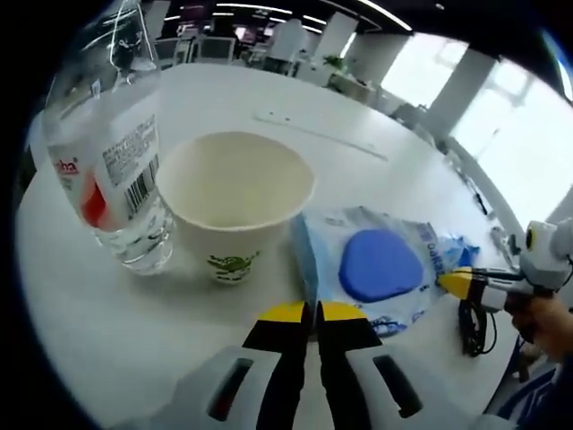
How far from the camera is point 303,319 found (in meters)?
0.089

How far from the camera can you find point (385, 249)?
0.183 m

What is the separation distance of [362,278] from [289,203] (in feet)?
0.318

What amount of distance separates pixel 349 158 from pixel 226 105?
253 mm

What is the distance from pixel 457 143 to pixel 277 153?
2763 mm

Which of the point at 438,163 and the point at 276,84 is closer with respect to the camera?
the point at 276,84

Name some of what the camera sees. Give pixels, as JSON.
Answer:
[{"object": "red-and-white label", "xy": [107, 175]}]

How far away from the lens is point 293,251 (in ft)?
0.522

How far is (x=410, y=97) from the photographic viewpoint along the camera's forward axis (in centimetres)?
246.9

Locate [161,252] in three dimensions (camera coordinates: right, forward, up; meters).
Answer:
(-0.095, 0.099, -0.021)

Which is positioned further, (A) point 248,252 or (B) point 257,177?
(B) point 257,177

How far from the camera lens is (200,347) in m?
0.088

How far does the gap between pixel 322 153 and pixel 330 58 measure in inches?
132.68

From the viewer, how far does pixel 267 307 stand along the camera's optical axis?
0.403 ft

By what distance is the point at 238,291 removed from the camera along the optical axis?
122 mm

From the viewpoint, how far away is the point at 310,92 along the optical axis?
55.6cm

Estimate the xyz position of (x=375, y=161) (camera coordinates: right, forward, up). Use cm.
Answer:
(14.0, 34.5, 11.7)

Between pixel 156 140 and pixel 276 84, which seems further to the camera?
pixel 276 84
